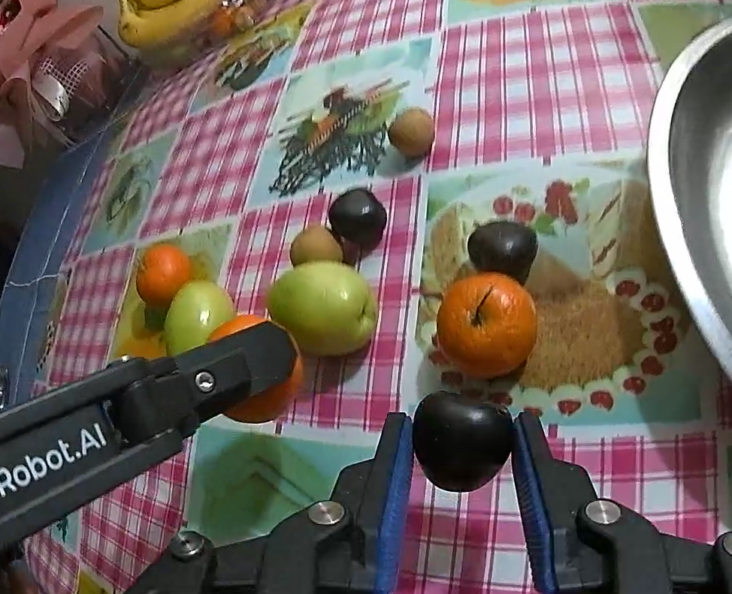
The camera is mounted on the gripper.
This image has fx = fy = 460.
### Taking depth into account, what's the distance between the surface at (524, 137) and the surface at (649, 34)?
10 cm

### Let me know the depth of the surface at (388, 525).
8 cm

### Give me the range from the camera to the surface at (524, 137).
20 cm

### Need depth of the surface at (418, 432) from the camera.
12 cm

